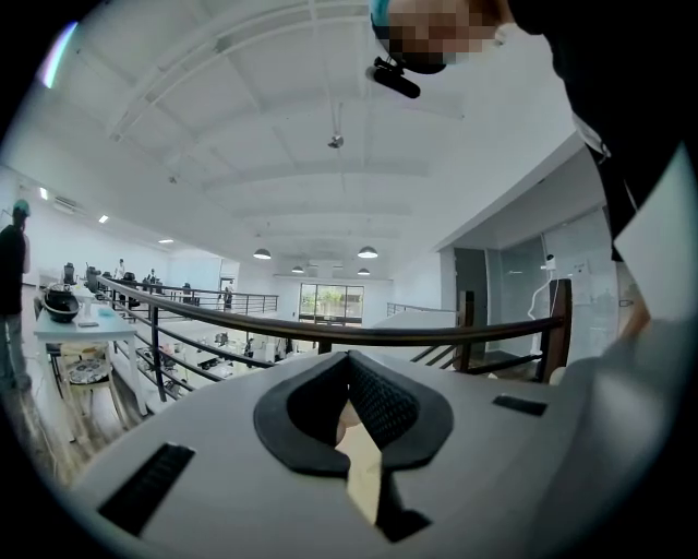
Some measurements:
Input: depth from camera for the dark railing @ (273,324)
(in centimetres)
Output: 72.8
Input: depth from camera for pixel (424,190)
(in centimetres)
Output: 323.6
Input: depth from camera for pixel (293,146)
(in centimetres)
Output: 249.0
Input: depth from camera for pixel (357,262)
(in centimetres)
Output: 699.2
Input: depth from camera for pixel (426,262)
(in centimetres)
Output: 380.9
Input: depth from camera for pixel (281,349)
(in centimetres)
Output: 767.3
